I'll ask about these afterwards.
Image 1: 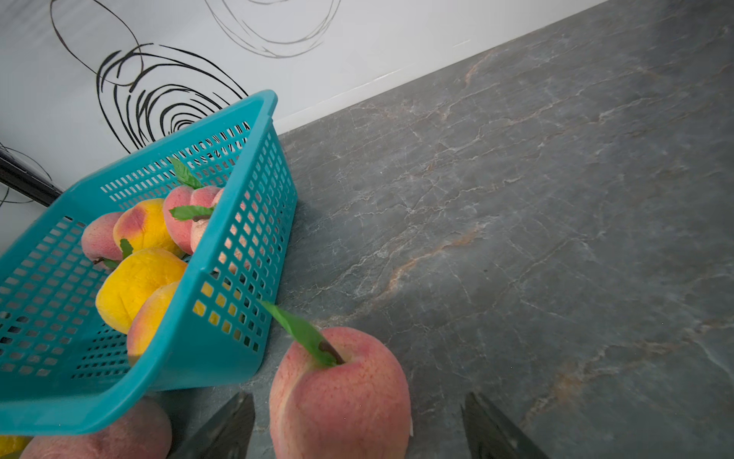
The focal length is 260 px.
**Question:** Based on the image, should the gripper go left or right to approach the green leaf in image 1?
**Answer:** Left

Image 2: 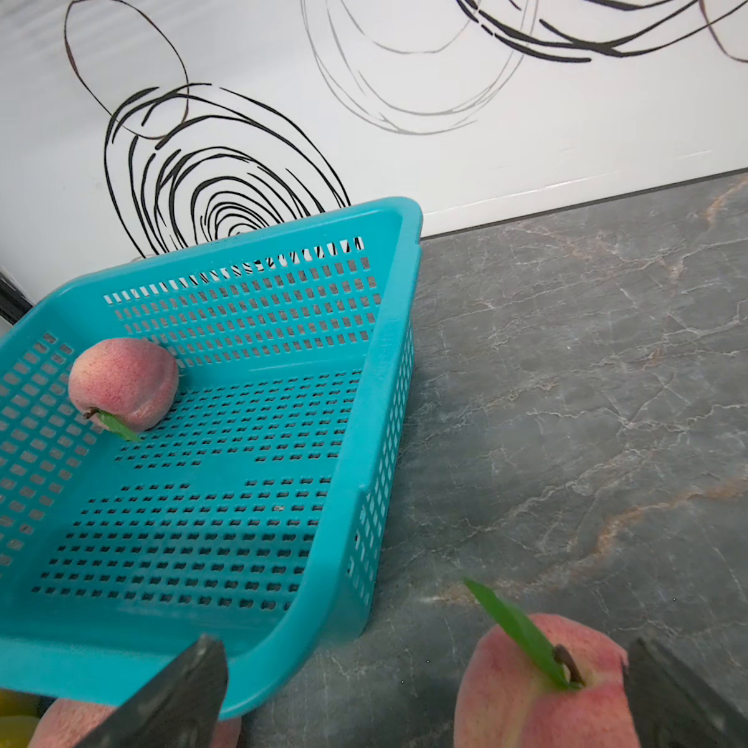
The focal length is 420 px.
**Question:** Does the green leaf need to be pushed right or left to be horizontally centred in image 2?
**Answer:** Left

